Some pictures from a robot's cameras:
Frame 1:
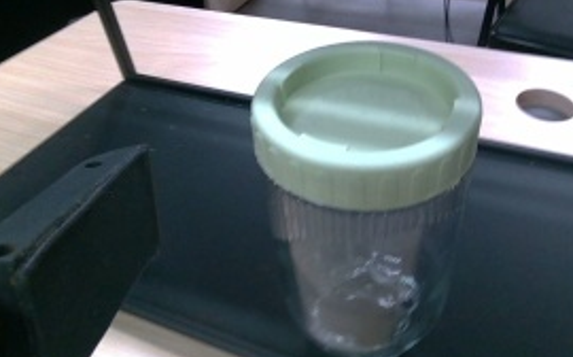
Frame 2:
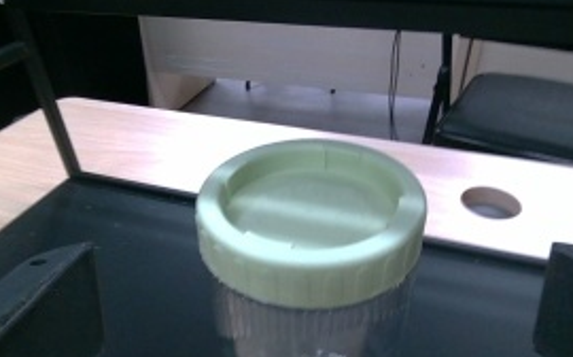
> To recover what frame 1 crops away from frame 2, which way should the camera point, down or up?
Up.
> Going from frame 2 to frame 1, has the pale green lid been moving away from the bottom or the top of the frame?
The bottom.
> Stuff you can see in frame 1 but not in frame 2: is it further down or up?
Down.
